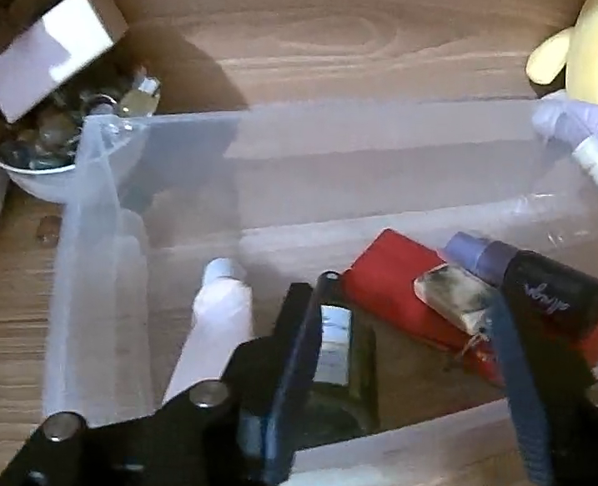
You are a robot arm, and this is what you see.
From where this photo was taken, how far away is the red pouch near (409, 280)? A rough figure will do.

about 0.25 meters

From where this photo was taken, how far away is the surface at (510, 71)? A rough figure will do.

about 0.37 meters

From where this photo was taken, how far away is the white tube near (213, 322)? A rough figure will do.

about 0.19 meters

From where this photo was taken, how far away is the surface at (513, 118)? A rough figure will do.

about 0.26 meters

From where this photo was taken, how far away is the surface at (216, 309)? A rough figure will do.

about 0.20 meters

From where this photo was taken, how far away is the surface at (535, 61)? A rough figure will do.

about 0.35 meters

